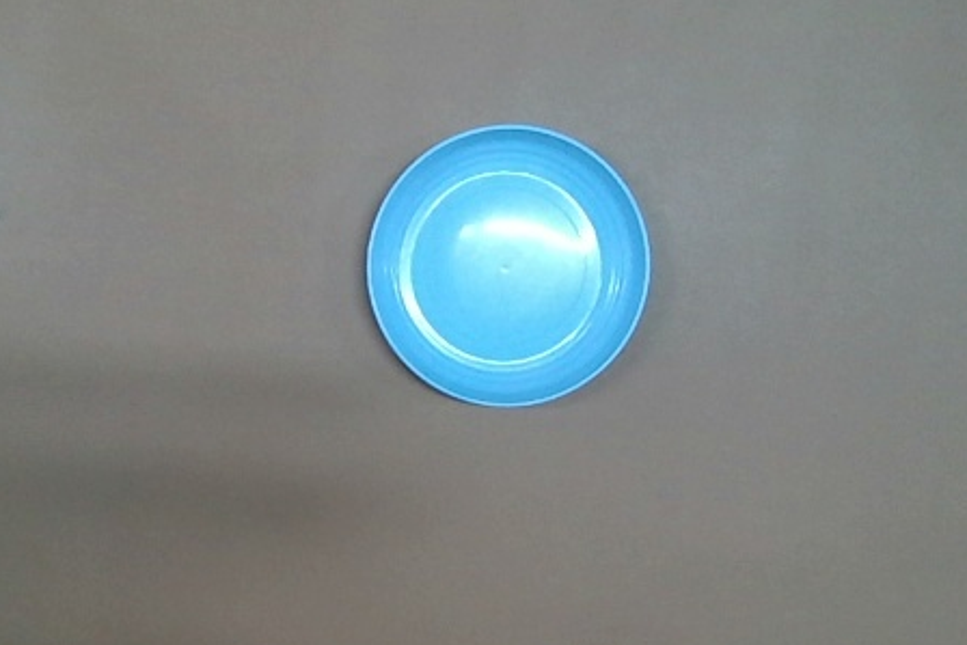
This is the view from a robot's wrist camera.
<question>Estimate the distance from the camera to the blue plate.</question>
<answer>23.7 in</answer>
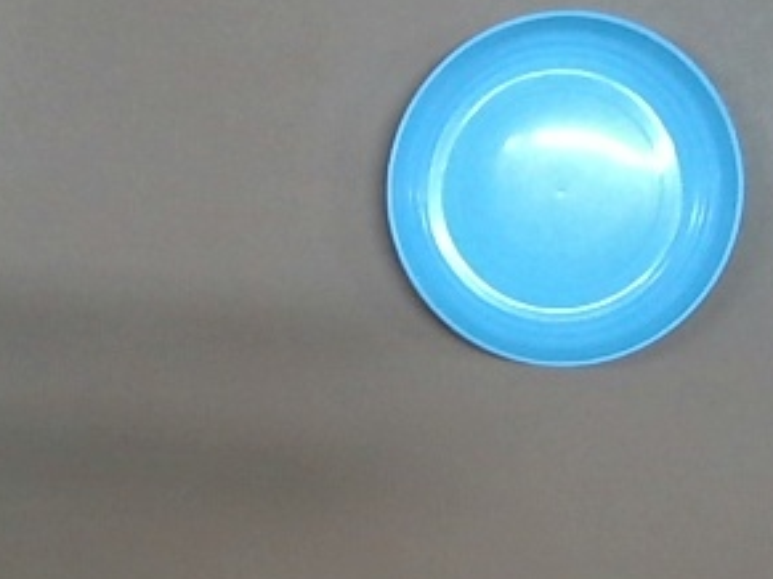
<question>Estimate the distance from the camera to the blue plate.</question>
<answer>23.2 in</answer>
